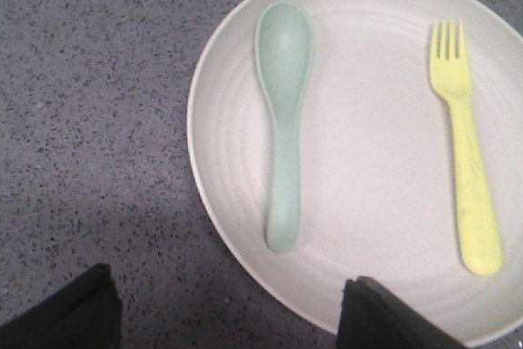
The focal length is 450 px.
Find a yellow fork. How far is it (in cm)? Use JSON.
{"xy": [480, 246], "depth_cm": 24.7}
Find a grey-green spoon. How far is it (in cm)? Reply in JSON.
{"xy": [283, 50], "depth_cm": 26.6}
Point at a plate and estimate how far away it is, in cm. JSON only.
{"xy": [379, 215], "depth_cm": 26.0}
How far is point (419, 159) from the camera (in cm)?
27.4
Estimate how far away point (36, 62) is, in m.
0.27
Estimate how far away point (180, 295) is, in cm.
23.3
